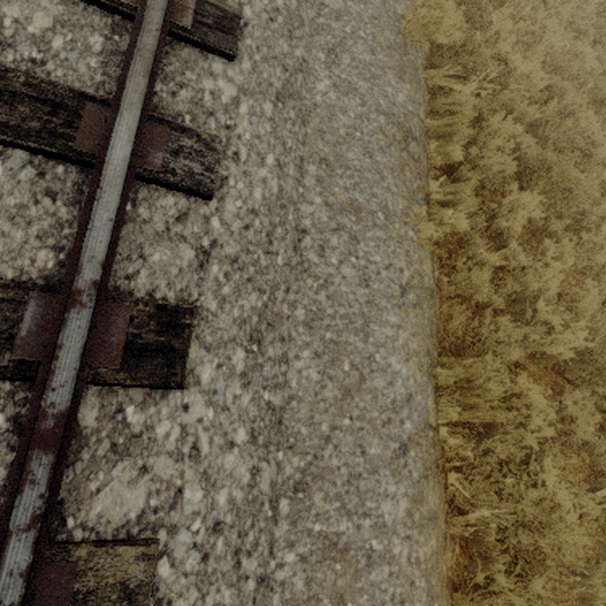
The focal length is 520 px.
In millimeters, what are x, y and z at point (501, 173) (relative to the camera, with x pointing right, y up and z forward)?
(1830, 1189, 4430)

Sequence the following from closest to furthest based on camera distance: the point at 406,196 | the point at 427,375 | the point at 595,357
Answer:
1. the point at 427,375
2. the point at 406,196
3. the point at 595,357

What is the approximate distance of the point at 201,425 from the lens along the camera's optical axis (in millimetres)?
2544

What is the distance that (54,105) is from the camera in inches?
103

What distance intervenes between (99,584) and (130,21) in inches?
108

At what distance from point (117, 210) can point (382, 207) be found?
5.91 ft

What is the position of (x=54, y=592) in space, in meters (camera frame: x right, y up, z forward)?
(-0.86, -1.02, 2.14)

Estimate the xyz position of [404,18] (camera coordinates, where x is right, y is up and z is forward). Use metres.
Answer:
(0.92, 2.56, 4.33)

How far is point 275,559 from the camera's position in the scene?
267cm

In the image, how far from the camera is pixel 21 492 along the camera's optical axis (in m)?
2.03

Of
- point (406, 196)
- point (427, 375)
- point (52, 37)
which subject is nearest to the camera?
point (52, 37)

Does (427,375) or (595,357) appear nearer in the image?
(427,375)

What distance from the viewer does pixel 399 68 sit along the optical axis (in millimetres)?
4079

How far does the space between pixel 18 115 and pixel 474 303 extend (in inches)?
136

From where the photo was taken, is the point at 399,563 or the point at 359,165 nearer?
the point at 399,563

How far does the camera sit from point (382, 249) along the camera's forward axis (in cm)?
345

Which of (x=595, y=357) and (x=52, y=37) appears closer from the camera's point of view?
(x=52, y=37)

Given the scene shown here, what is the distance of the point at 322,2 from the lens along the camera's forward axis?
3.86 metres

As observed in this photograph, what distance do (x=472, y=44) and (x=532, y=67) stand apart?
26.7 inches

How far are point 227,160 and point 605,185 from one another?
4.61m

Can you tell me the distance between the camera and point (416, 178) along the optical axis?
12.7 feet

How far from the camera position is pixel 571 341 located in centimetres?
388

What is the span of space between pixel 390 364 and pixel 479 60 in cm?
339
